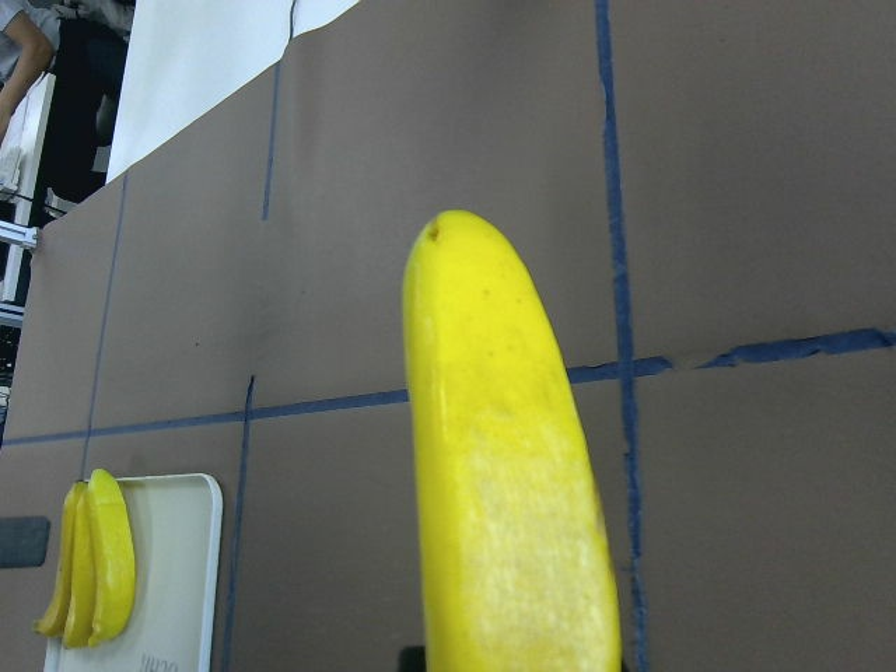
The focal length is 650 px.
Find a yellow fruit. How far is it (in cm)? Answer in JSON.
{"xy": [514, 549], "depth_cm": 11.8}
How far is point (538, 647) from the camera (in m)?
0.110
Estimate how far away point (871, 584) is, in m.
0.281
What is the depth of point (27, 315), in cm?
120.0
